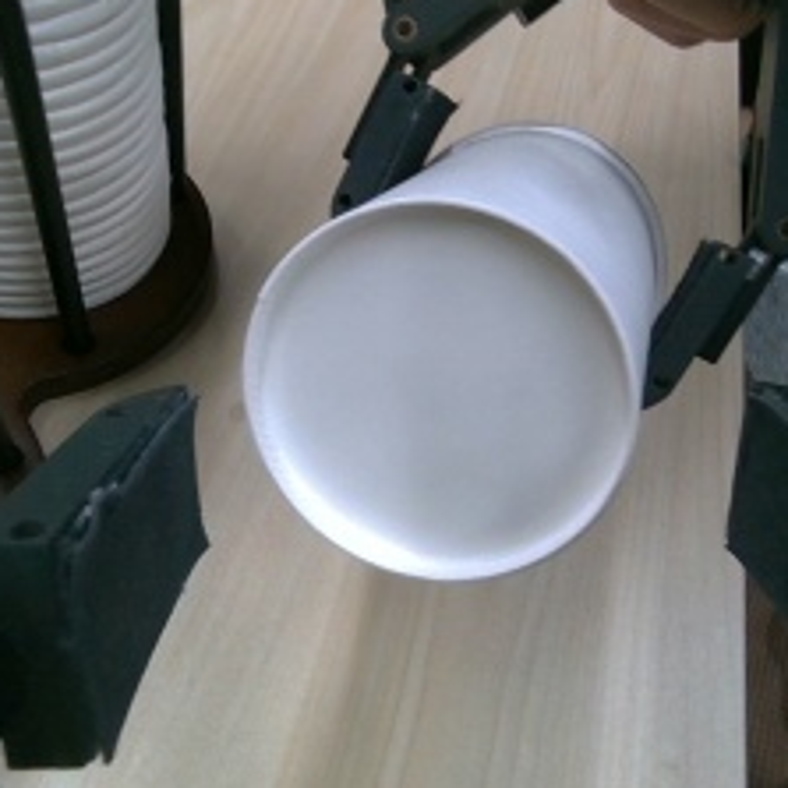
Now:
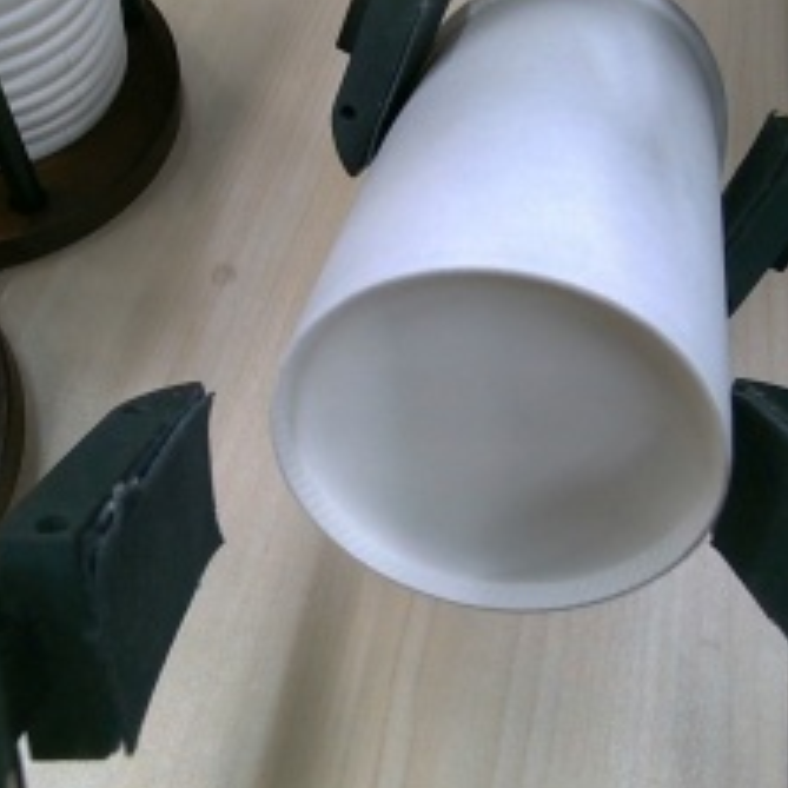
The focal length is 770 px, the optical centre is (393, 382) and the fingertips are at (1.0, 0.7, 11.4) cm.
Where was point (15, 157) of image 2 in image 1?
[73, 304]
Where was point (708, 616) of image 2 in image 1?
[667, 740]
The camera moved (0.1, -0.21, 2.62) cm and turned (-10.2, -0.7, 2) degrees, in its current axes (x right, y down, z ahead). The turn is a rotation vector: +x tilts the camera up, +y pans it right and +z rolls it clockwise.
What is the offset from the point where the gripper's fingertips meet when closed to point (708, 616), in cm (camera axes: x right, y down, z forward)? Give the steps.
Same point in image 1: (667, 740)
Lens distortion: small
Corrected for the turn = (667, 740) rotated by (10.2, 0.7, -2) degrees = (670, 577)
Parallax in y = 577 - 616 = -39 px
Pixels from centre = 577 - 382 = 195 px
Depth = (focal length * move down - pixels from centre * move ahead) / parallax = (770 * (-0.21) - 195 * 2.62) / (-39) = (-161.7 - 510.9) / (-39) = -672.6 / (-39) = 17.2 cm
Right of the camera = (x - centre x) * depth / focal length = (708 - 393) * 17.2 / 770 = 7.0 cm
Down from the camera = (y - centre y) * depth / focal length = (616 - 382) * 17.2 / 770 = 5.2 cm
Offset = (right, down, depth) - fingertips = (7.0, 5.2, 17.2) - (1.0, 0.7, 11.4) = (6.0, 4.5, 5.8) cm
Would the fingertips close on that exact spot? no
